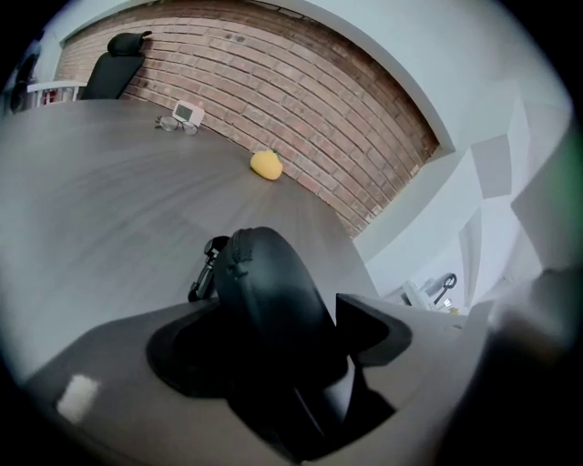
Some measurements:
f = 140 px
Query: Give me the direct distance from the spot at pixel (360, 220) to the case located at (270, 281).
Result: I'd say 0.760 m.
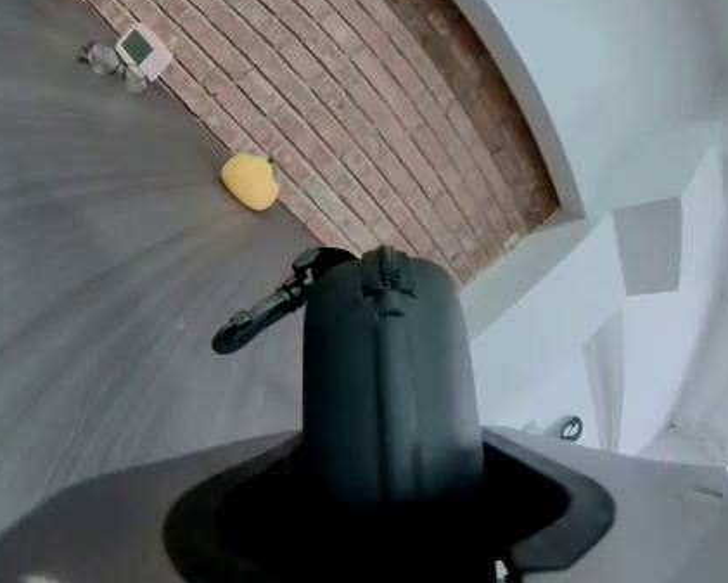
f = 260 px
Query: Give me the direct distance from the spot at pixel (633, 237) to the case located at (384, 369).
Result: I'd say 0.990 m.
